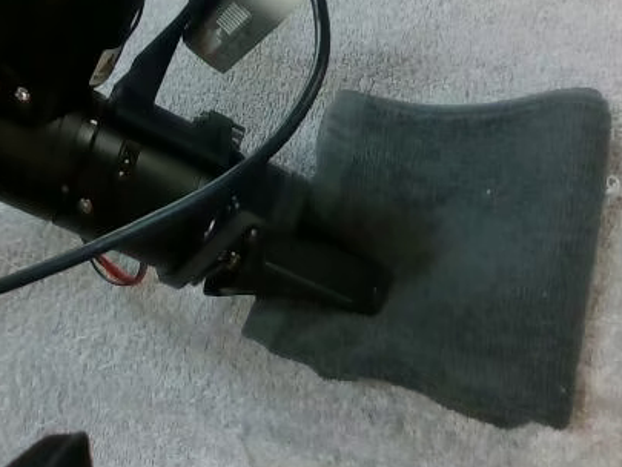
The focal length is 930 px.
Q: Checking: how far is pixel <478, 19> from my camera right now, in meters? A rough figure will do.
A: 0.48 meters
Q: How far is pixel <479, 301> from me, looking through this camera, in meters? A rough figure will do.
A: 0.43 meters
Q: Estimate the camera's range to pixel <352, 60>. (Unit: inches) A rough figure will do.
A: 20 inches
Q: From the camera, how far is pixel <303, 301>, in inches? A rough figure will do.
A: 18 inches
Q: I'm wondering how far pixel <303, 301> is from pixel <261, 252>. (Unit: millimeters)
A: 78 millimeters
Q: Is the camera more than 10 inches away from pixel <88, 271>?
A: Yep
